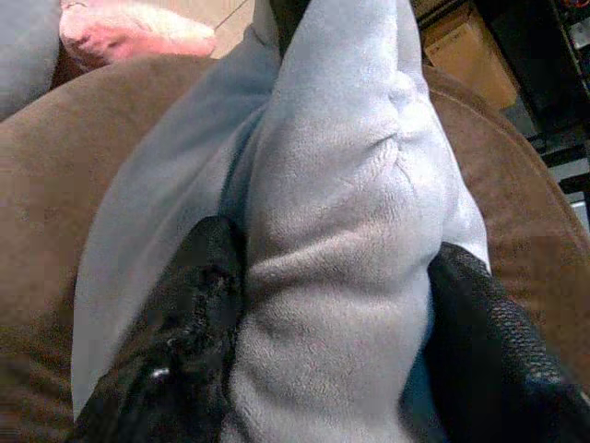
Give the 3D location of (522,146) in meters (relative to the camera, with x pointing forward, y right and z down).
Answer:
(0.522, 0.320, -0.101)

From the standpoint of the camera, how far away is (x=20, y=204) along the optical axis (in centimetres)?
31.3

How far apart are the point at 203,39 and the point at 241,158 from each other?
1.935 ft

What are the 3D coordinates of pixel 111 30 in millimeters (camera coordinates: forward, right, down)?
(484, -238, -243)

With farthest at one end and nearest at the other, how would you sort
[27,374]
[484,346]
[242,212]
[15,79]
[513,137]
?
1. [513,137]
2. [15,79]
3. [27,374]
4. [242,212]
5. [484,346]

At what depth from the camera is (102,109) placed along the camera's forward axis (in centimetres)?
38.8

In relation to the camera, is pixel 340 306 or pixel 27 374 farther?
pixel 27 374

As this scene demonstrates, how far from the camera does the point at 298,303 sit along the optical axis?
0.221ft

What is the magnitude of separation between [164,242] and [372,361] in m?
0.068

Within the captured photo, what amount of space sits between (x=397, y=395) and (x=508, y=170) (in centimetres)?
54.0

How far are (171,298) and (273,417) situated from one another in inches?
1.05

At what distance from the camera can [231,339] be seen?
2.61 inches

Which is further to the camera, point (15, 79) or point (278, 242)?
point (15, 79)

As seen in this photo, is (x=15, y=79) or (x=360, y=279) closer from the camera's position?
(x=360, y=279)

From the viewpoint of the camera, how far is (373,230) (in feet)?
0.227

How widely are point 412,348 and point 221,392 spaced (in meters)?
0.035

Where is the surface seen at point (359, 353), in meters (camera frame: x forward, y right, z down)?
(0.064, 0.011, 0.023)

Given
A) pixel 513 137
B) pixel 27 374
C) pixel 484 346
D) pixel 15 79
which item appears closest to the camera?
pixel 484 346

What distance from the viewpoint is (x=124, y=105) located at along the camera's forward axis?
0.405 m

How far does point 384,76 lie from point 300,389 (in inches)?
2.51

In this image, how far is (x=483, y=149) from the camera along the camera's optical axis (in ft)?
1.713

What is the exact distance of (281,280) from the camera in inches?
2.75

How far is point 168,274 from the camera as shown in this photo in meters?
0.073
